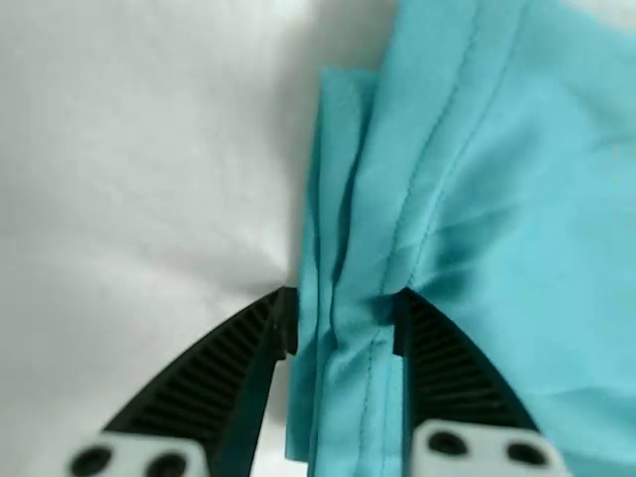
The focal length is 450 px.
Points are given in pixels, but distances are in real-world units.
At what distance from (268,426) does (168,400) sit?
3.11 inches

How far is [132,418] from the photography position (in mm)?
83

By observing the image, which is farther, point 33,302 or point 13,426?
point 13,426

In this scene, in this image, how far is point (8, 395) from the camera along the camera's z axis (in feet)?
0.491

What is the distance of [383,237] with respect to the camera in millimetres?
123

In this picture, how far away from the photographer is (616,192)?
0.132 m

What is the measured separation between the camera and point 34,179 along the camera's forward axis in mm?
115

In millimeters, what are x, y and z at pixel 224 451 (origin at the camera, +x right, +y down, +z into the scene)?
(-16, 37, 79)

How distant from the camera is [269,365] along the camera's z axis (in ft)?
0.368

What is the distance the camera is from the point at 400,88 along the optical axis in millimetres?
109

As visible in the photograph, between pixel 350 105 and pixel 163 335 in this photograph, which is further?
pixel 163 335

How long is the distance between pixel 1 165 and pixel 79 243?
27mm

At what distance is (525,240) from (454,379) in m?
0.060

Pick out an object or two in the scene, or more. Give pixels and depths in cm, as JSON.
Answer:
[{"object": "folded teal shirt", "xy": [477, 199], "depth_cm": 12.7}]

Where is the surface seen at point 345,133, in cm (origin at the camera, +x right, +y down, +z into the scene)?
(0.7, -2.7, 11.5)

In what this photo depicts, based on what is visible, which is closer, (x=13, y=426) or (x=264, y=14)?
(x=264, y=14)

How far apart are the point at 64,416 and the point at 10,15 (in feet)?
0.420

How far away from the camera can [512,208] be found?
0.420 feet
